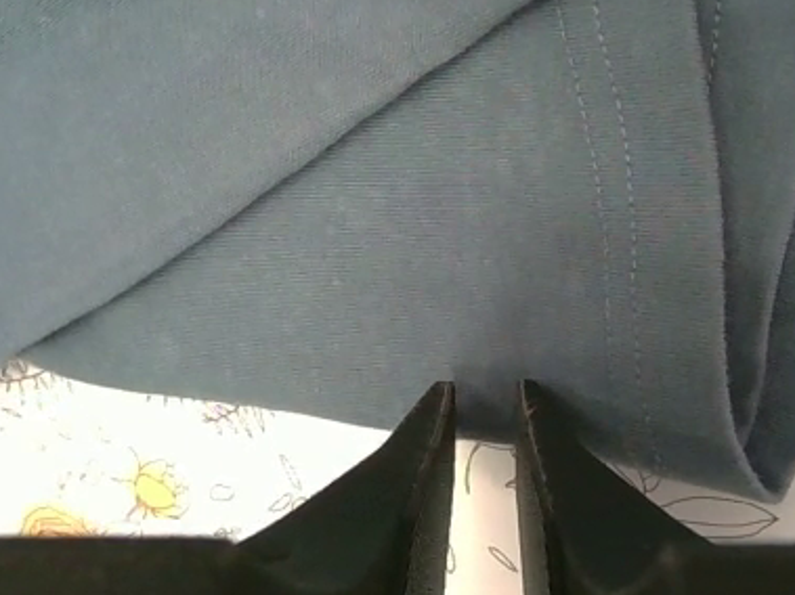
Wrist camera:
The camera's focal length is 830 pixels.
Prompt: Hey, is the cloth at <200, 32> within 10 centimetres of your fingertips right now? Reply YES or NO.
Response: YES

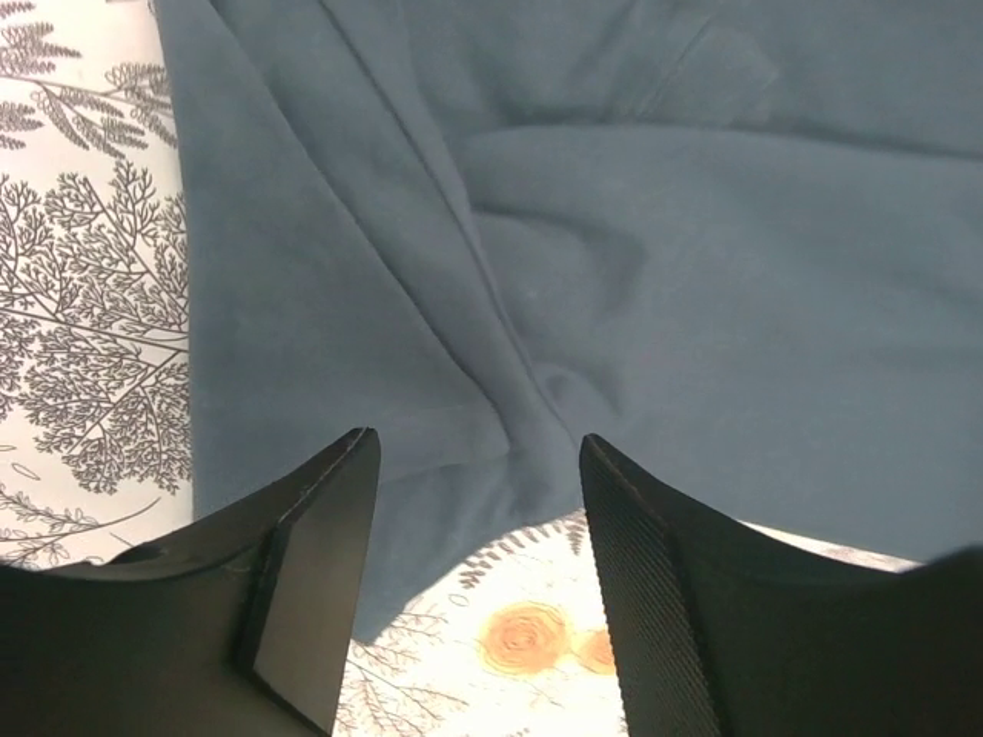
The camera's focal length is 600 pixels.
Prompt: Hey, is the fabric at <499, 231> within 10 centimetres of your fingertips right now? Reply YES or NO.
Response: YES

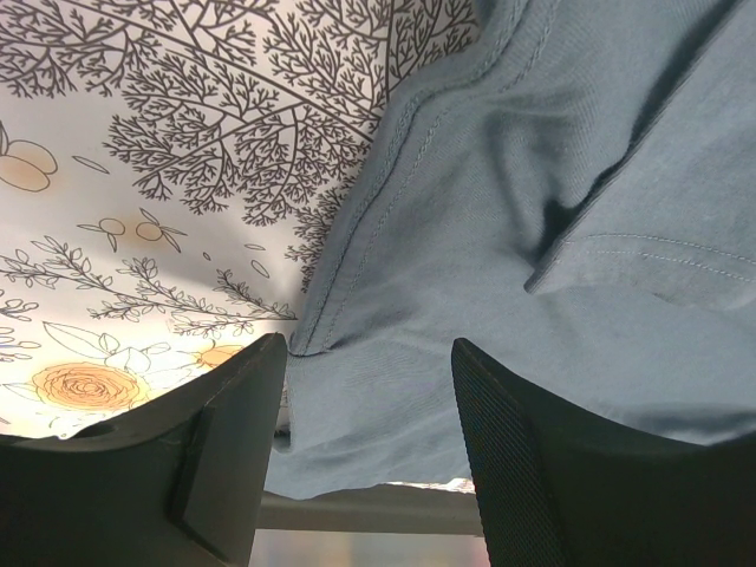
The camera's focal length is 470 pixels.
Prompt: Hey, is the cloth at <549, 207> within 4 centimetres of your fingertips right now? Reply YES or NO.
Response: NO

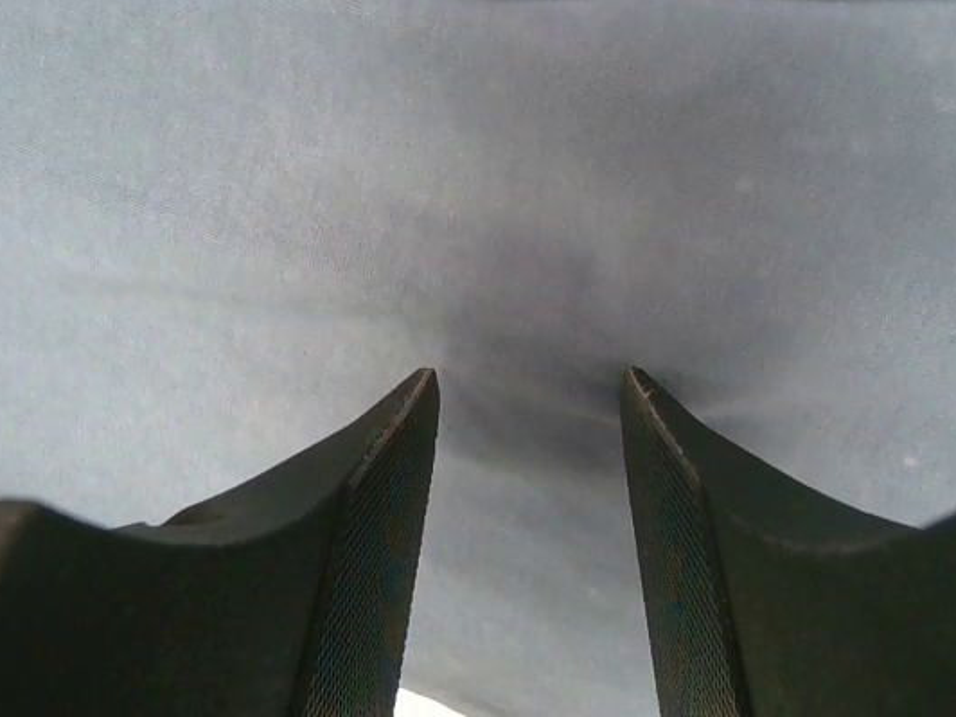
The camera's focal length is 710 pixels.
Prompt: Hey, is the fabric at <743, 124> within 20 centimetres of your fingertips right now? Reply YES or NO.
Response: YES

